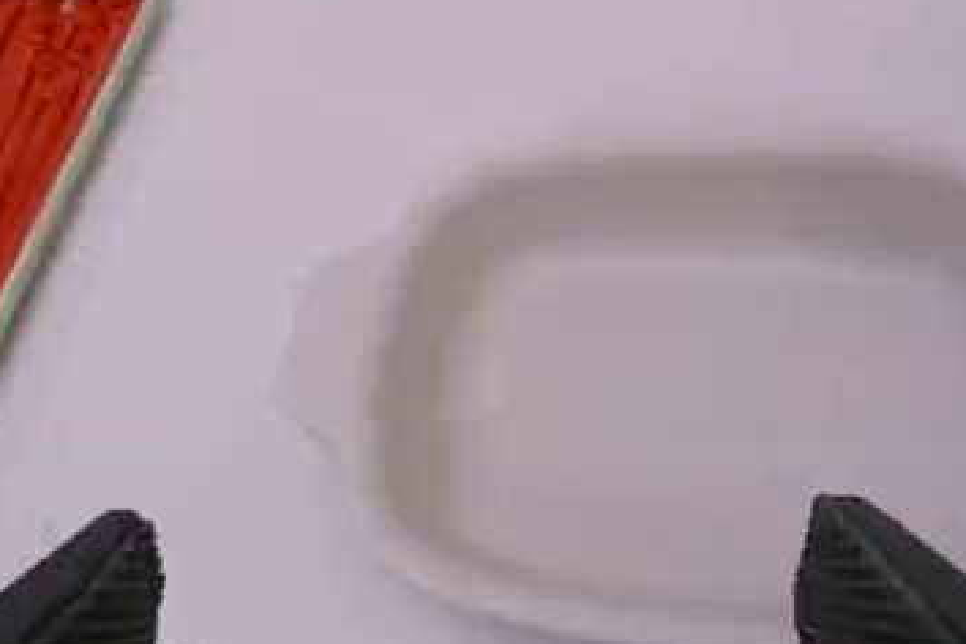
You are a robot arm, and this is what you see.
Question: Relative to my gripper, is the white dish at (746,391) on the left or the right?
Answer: right

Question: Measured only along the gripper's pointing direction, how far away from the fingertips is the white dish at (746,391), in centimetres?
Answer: 18.6 cm

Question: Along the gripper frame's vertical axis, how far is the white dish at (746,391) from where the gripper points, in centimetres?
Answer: 12.4 cm down

